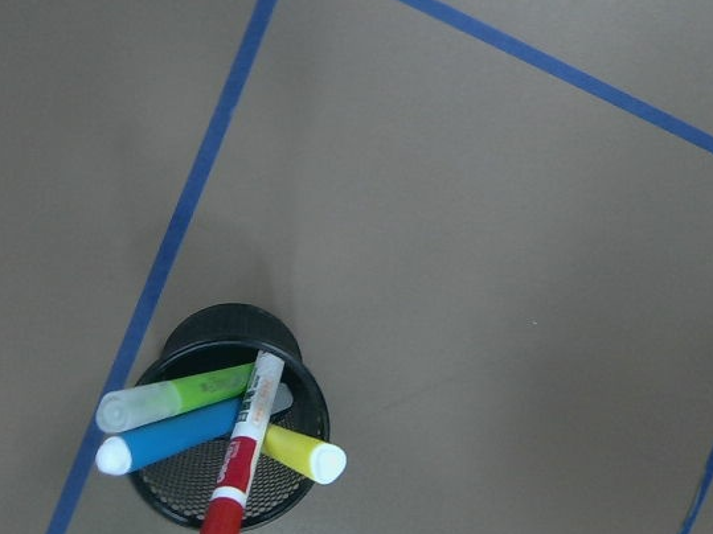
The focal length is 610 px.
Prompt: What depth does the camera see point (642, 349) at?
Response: It's about 40.2cm away.

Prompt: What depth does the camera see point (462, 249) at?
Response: It's about 37.3cm away.

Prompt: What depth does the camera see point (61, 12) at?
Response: It's about 31.9cm away.

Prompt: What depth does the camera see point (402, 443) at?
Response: It's about 38.2cm away.

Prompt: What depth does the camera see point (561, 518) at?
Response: It's about 40.8cm away.

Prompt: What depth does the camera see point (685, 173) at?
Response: It's about 39.1cm away.

